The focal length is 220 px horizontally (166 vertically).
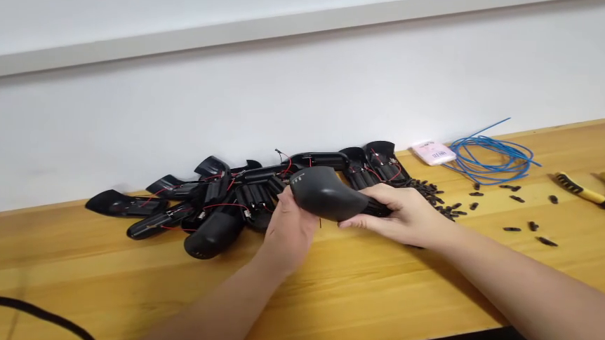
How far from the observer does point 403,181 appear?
0.387 meters

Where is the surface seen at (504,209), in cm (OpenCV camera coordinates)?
(32.6, 8.5, 33.3)

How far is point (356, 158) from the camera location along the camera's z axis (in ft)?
1.451

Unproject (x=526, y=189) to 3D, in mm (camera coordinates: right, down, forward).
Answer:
(388, 46, 358)

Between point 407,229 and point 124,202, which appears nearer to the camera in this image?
point 407,229

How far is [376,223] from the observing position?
0.775 feet

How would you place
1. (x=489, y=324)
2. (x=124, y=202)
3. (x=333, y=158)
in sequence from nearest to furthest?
(x=489, y=324) → (x=333, y=158) → (x=124, y=202)

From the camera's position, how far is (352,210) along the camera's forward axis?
0.230 metres

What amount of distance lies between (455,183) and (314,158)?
0.269 m

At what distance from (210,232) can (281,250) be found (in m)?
0.153

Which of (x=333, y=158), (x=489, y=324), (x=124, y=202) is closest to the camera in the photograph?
(x=489, y=324)

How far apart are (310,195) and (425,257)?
220mm

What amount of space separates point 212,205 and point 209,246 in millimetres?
90

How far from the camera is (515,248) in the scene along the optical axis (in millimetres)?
281

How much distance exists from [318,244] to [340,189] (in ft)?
0.565

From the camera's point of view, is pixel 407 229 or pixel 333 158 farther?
pixel 333 158

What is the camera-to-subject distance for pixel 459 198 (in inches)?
14.27

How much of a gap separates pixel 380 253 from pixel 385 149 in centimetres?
27.2

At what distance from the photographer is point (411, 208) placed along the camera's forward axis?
0.732ft

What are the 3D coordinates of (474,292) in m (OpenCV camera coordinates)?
(0.209, 0.198, 0.243)

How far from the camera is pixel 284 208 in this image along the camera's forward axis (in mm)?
235

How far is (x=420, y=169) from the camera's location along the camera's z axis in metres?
0.434
